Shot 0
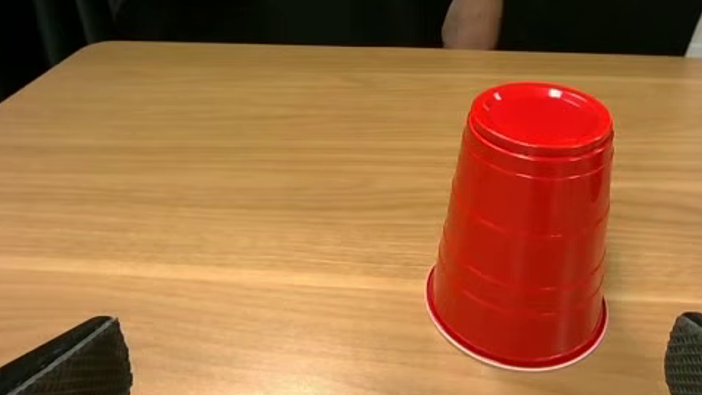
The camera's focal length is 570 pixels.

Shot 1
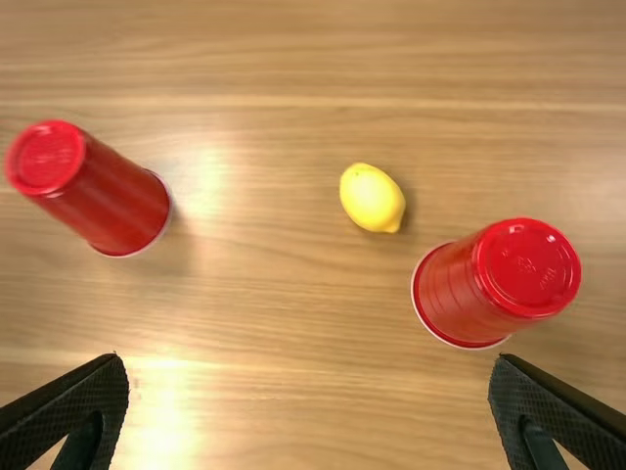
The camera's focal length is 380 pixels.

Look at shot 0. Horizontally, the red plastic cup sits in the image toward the right.
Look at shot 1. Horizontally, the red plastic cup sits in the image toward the left.
